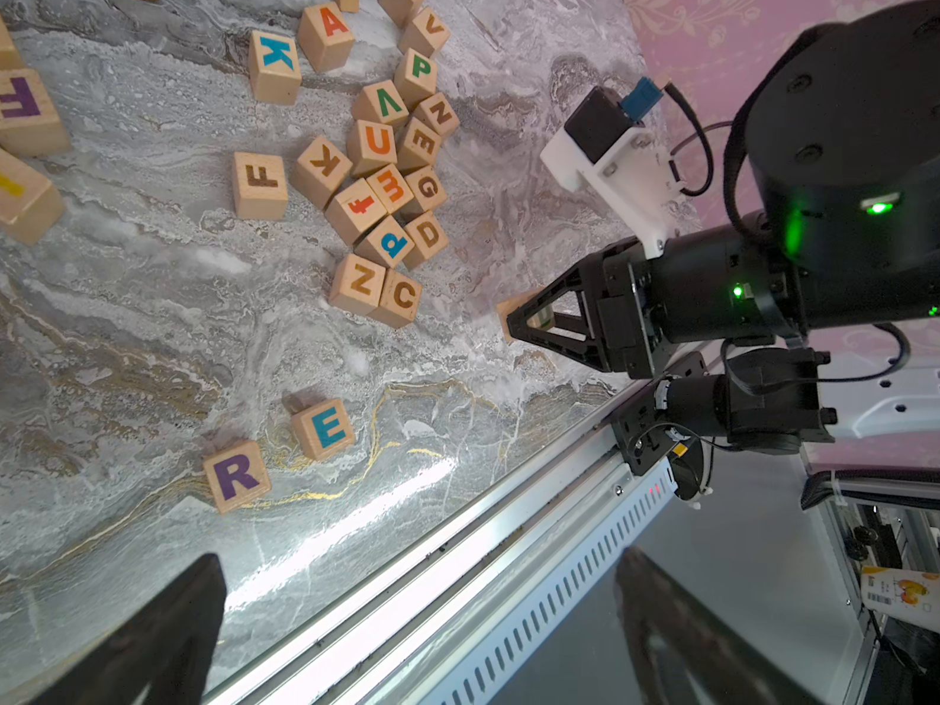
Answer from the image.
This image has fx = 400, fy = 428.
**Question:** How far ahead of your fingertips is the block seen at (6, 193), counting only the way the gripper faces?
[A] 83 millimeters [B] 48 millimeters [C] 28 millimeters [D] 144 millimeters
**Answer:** D

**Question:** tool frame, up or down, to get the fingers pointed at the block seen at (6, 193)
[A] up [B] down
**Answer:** A

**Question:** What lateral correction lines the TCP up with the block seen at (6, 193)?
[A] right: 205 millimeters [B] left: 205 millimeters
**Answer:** B

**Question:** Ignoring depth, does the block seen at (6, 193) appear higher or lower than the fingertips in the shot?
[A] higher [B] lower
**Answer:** A

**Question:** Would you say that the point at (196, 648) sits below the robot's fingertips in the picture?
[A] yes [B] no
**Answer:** A

